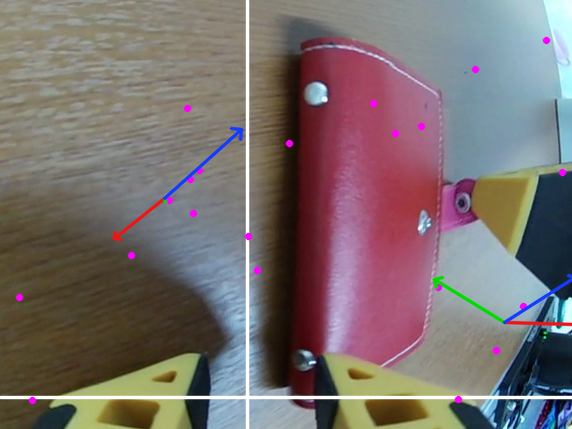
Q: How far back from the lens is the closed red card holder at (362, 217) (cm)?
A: 10.8 cm
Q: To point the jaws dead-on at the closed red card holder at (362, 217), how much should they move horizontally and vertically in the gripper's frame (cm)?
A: Right: 2.3 cm, then up: 2.1 cm
